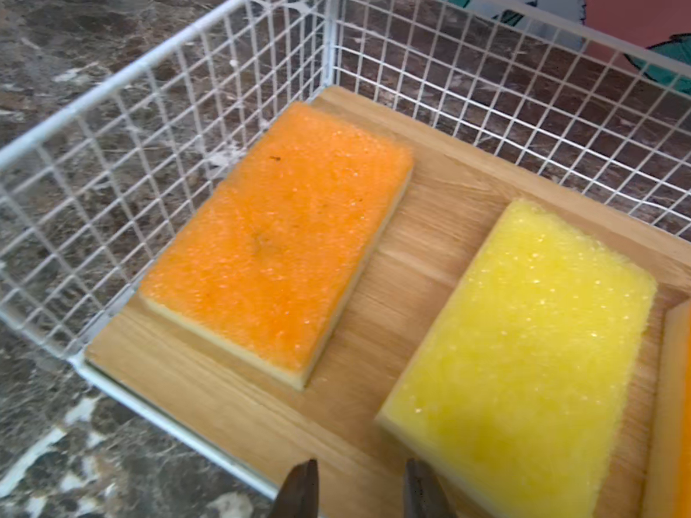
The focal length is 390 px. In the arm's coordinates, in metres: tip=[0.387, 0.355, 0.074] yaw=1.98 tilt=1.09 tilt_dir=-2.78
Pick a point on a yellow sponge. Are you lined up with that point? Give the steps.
Yellow sponge: at (524, 370)
Where the gripper would land, going straight down: (340, 505)
Offset right in the picture ≈ 0.064 m
Offset up in the picture ≈ 0.037 m
Picture right, in the arm's axes = (cos(yaw), sin(yaw)) = (cos(1.98), sin(1.98)) = (-0.398, 0.917)
Picture up, in the arm's axes = (-sin(yaw), cos(yaw)) = (-0.917, -0.398)
Move = offset right × picture right + offset up × picture up = 0.064 × (-0.398, 0.917) + 0.037 × (-0.917, -0.398) = (-0.059, 0.044) m
Goal = tip + move = (0.387, 0.355) + (-0.059, 0.044) = (0.328, 0.399) m
Distance to move = √((-0.059)² + 0.044²) = 0.074 m
Lined up (within 0.02 m)? 0.074 ≥ 0.02, so no
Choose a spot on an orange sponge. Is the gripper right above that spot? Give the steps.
Orange sponge: at (281, 243)
Where the gripper would land, going straight down: (340, 505)
Offset right in the picture ≈ -0.026 m
Offset up in the picture ≈ 0.083 m
Picture right, in the arm's axes = (cos(yaw), sin(yaw)) = (cos(1.98), sin(1.98)) = (-0.398, 0.917)
Picture up, in the arm's axes = (-sin(yaw), cos(yaw)) = (-0.917, -0.398)
Move = offset right × picture right + offset up × picture up = -0.026 × (-0.398, 0.917) + 0.083 × (-0.917, -0.398) = (-0.066, -0.057) m
Goal = tip + move = (0.387, 0.355) + (-0.066, -0.057) = (0.321, 0.298) m
Distance to move = √((-0.066)² + (-0.057)²) = 0.087 m
Lined up (within 0.02 m)? 0.087 ≥ 0.02, so no
